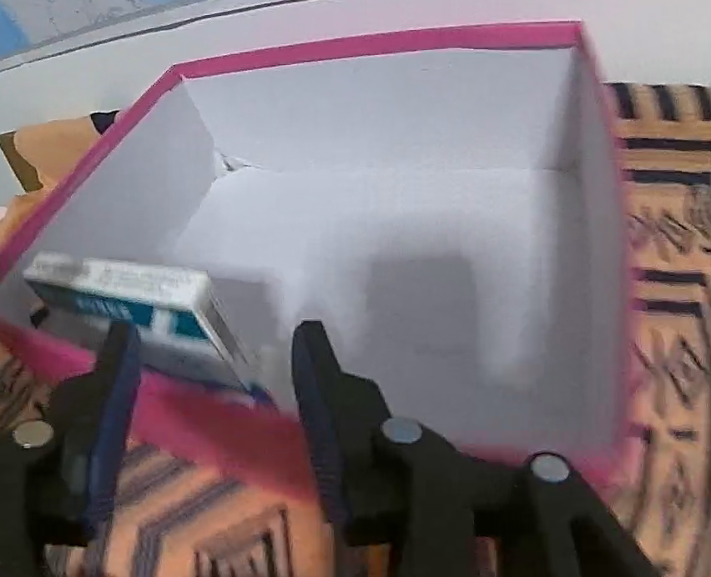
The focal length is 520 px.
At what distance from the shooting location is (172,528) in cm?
22.3

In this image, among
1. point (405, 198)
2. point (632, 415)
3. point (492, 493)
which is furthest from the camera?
point (405, 198)

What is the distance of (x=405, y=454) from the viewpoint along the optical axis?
8.0 centimetres

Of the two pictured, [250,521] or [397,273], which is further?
[397,273]

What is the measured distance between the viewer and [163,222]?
1.161 ft

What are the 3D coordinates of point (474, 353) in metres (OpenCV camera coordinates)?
(0.062, 0.034, 0.258)

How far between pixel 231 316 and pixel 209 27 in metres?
0.234

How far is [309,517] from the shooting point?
0.726 feet

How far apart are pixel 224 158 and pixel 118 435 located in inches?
13.95

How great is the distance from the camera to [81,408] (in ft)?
0.258

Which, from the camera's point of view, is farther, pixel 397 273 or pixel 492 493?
pixel 397 273

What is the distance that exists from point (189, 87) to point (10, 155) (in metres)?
0.354

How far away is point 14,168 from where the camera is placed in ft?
1.766

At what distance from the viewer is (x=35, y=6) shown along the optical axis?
0.382m

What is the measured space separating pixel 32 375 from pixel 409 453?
0.321 meters

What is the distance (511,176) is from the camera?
332mm

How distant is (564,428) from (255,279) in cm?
20.8

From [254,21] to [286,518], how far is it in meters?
0.336

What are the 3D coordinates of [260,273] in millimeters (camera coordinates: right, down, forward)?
(-61, -10, 328)

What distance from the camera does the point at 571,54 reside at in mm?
256

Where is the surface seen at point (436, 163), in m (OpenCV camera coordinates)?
(0.059, -0.085, 0.351)

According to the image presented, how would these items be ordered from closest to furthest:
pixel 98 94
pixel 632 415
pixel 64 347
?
pixel 632 415
pixel 64 347
pixel 98 94

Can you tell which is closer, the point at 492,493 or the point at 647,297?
the point at 492,493
